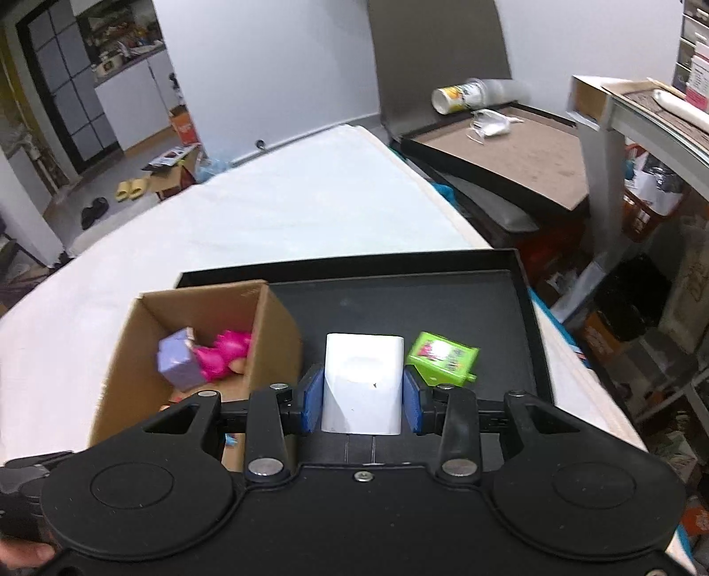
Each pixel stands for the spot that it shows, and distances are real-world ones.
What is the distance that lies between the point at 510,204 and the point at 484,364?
25.8 centimetres

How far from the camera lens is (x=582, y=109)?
193 mm

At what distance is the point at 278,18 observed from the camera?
0.94 m

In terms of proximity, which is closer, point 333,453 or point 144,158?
point 333,453

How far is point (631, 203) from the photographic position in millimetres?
327

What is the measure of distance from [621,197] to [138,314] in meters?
0.53

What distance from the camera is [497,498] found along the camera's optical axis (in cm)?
4.6

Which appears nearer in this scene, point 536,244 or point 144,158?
point 536,244

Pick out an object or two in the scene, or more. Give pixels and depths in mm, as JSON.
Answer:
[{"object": "green toy", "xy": [443, 357], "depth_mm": 240}, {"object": "white charger block", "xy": [362, 383], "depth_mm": 121}, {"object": "paper cup", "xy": [461, 95], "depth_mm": 585}, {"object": "tray", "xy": [399, 297], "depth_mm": 328}, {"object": "box", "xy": [133, 337], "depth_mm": 245}]

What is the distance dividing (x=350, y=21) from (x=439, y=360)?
1.47m

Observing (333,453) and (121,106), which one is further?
(121,106)

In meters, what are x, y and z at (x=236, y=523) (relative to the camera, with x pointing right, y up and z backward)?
(-0.020, -0.037, -0.041)

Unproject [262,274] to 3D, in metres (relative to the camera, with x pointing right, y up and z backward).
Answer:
(-0.111, 0.022, -0.353)

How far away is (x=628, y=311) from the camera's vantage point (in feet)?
1.53

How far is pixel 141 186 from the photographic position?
1.44m

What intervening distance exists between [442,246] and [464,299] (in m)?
0.08

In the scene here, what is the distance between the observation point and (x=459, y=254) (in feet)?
1.04

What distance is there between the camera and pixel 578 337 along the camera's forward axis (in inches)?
23.48
